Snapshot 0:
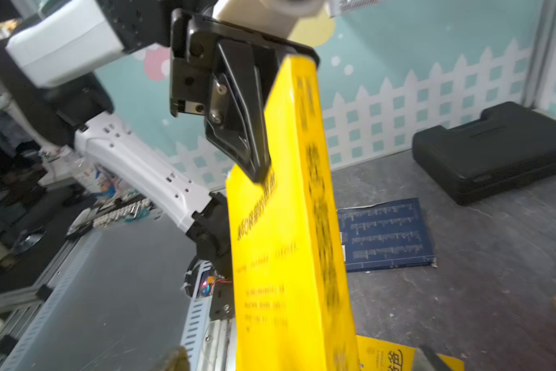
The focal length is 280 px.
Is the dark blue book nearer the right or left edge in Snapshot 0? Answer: Right.
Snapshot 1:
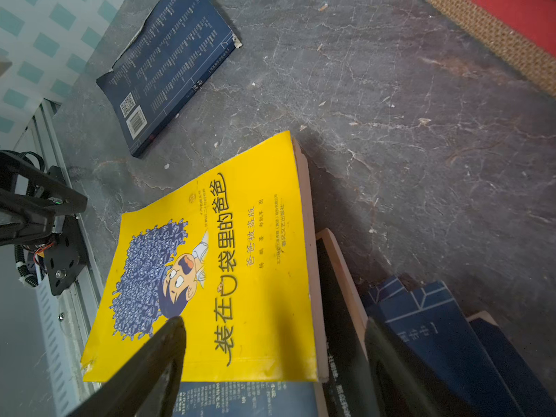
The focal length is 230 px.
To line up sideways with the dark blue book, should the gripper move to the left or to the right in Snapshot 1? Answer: Left.
